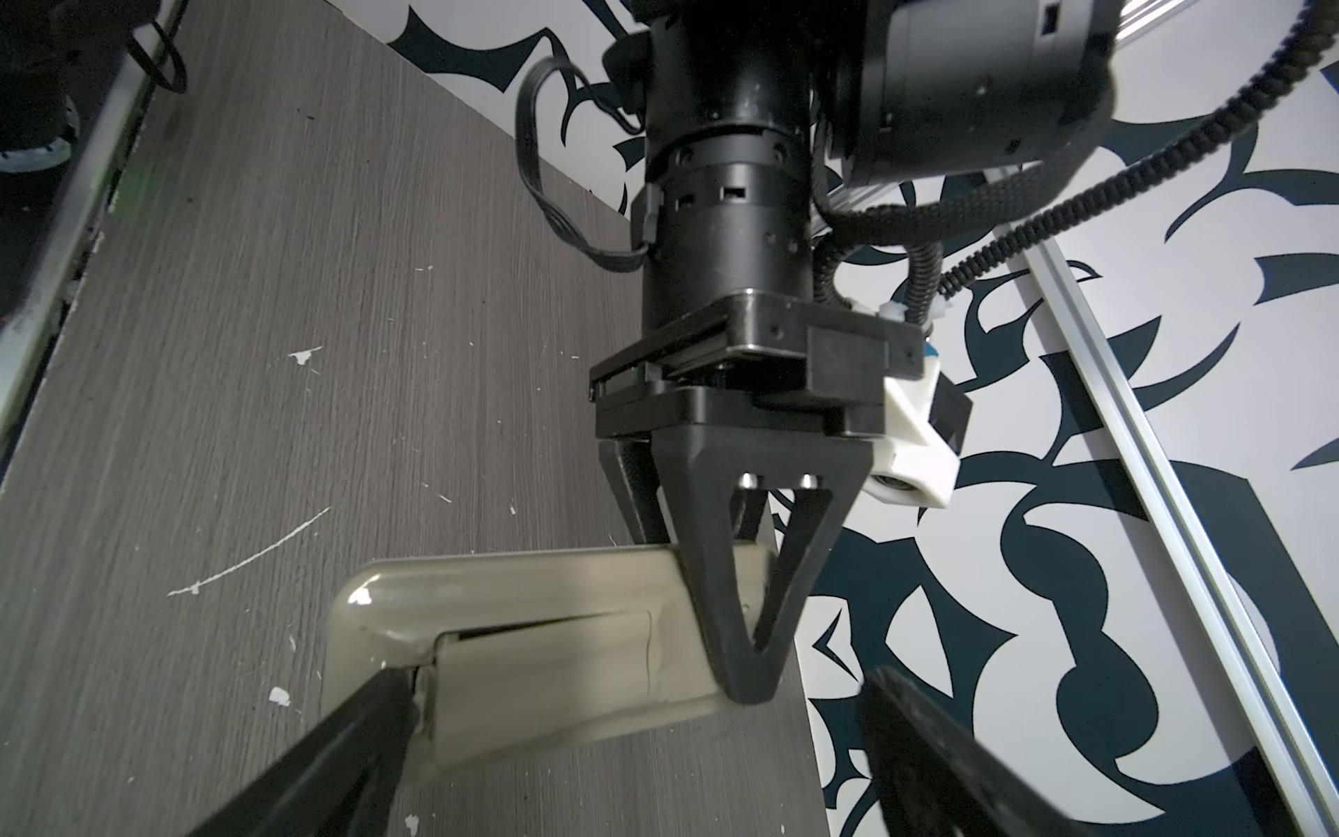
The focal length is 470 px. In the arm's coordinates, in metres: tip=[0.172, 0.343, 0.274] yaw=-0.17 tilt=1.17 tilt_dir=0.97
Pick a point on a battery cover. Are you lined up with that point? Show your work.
Battery cover: pixel (542, 653)
Spot straight below the gripper: (550, 696)
Offset right in the picture ≈ -0.003 m
Offset up in the picture ≈ 0.009 m
Picture right, in the arm's axes = (cos(yaw), sin(yaw)) = (cos(-0.17), sin(-0.17)) = (0.986, -0.169)
Picture up, in the arm's axes = (-sin(yaw), cos(yaw)) = (0.169, 0.986)
Move = offset right * picture right + offset up * picture up = -0.003 * (0.986, -0.169) + 0.009 * (0.169, 0.986) = (-0.001, 0.009) m
Target = tip + move = (0.172, 0.343) + (-0.001, 0.009) = (0.171, 0.352) m
Distance to move = sqrt((-0.001)^2 + 0.009^2) = 0.009 m
Lined up (within 0.02 m)? 0.009 < 0.02, so yes
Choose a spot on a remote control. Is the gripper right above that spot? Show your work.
Remote control: pixel (522, 600)
Spot straight below the gripper: (550, 696)
Offset right in the picture ≈ -0.010 m
Offset up in the picture ≈ 0.020 m
Picture right, in the arm's axes = (cos(yaw), sin(yaw)) = (cos(-0.17), sin(-0.17)) = (0.986, -0.169)
Picture up, in the arm's axes = (-sin(yaw), cos(yaw)) = (0.169, 0.986)
Move = offset right * picture right + offset up * picture up = -0.010 * (0.986, -0.169) + 0.020 * (0.169, 0.986) = (-0.006, 0.021) m
Target = tip + move = (0.172, 0.343) + (-0.006, 0.021) = (0.166, 0.364) m
Distance to move = sqrt((-0.006)^2 + 0.021^2) = 0.022 m
Lined up (within 0.02 m)? 0.022 >= 0.02, so no
